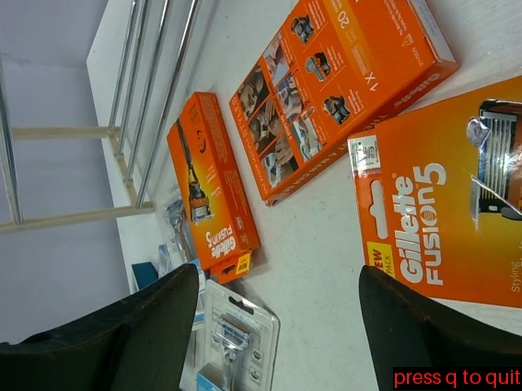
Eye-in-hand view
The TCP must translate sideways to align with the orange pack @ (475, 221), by 10 centimeters right.
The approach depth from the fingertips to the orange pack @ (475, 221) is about 3 centimeters.
